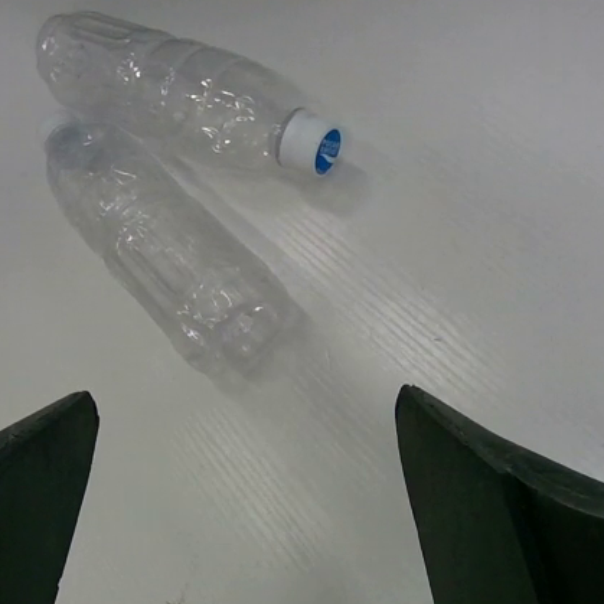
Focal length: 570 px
Input: What is the projected distance from the fingertips to the bottle at pixel x=219, y=108 along the approach direction?
[A] 9.6 centimetres [B] 20.6 centimetres
Output: [B] 20.6 centimetres
Input: Which way should I jog the tool to line it up with the bottle at pixel x=219, y=108, left or right?
[A] right [B] left
Output: [B] left
Input: Report fingertip-to-cap at pixel x=309, y=147 range.
[A] 11.9 centimetres [B] 18.1 centimetres
Output: [B] 18.1 centimetres
